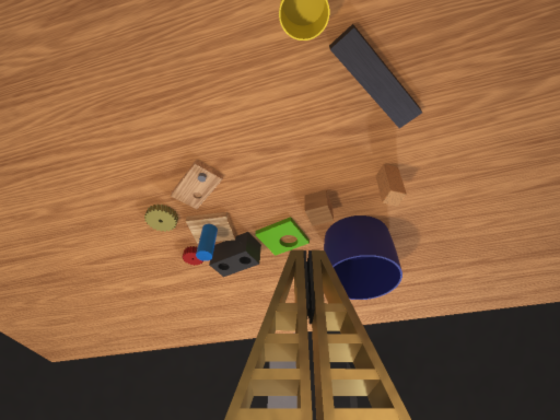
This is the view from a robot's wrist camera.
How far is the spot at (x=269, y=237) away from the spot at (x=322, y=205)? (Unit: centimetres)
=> 13.3 cm
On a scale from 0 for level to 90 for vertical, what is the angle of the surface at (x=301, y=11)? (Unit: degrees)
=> 0°
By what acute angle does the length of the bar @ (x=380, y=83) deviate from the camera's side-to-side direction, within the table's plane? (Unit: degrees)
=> 45°
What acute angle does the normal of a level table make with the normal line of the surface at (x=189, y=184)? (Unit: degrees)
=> 1°
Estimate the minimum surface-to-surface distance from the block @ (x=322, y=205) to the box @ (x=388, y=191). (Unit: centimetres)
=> 7.7 cm
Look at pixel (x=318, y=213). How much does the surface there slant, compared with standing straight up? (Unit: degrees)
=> 88°
